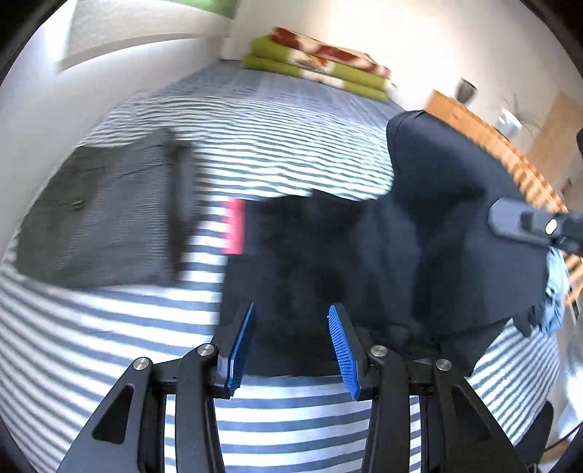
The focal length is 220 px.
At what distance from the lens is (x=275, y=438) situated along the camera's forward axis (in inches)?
3.63

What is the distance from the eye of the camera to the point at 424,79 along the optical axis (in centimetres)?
108.1

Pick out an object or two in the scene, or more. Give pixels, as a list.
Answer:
- blue-and-white striped bedspread [291, 145]
- dark navy fabric pants [418, 237]
- folded grey fabric garment [102, 218]

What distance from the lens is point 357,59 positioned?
98.6 cm

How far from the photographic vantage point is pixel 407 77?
3.814 ft

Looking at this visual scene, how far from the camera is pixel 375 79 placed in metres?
1.074

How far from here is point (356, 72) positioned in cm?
104.1
